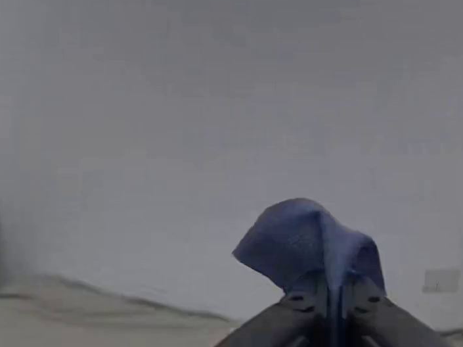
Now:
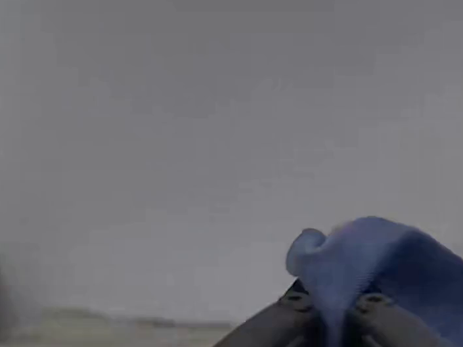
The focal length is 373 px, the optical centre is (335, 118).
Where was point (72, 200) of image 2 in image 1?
[84, 173]
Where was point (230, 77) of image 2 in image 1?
[255, 78]
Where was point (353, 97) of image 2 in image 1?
[370, 113]
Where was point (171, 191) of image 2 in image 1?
[182, 178]
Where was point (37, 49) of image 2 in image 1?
[72, 24]
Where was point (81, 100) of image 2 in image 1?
[109, 78]
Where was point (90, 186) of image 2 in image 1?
[104, 162]
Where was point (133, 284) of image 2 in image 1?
[130, 263]
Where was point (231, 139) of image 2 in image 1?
[248, 137]
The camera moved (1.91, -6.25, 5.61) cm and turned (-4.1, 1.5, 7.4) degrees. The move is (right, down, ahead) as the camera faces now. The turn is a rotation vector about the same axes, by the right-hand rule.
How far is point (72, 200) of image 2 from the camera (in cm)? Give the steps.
In image 1: (84, 173)
Lens distortion: too large to triangulate
Depth ~ 122.5 cm
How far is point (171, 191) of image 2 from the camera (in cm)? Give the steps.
In image 1: (182, 178)
Lens distortion: too large to triangulate
Depth ~ 131.7 cm
